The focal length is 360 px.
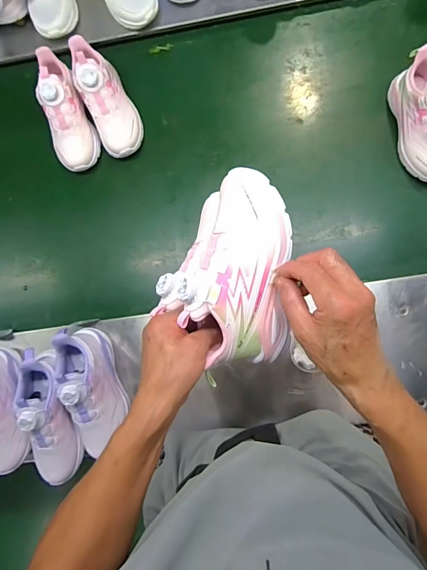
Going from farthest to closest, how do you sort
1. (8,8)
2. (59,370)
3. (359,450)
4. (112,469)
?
1. (8,8)
2. (59,370)
3. (359,450)
4. (112,469)

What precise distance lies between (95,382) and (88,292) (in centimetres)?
21.4

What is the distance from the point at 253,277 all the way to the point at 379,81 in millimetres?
582

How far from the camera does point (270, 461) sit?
37.2cm

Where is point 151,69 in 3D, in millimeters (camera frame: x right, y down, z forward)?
(-130, -450, 751)

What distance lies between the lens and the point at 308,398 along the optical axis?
696 mm

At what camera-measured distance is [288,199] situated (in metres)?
0.691

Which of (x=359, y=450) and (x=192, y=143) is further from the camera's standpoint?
(x=192, y=143)

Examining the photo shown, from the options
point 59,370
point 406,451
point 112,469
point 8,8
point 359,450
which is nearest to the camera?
point 406,451

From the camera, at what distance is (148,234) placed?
2.428 feet

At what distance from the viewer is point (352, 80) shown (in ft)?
2.302

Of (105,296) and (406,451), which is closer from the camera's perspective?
(406,451)

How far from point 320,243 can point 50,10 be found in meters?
0.703

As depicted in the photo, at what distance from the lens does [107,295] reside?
742 millimetres

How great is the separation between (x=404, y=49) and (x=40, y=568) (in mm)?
951

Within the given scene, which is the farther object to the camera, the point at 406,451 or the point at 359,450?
the point at 359,450

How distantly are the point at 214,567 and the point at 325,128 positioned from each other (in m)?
0.707

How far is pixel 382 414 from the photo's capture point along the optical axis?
32.2 cm

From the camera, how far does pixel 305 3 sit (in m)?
0.736

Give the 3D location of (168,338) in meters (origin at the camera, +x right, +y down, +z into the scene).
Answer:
(-0.046, 0.054, 0.376)

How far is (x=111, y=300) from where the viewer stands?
29.07 inches

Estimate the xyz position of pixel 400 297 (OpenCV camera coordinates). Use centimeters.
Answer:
(33.4, 2.2, 63.6)

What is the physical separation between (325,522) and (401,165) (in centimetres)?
62.3
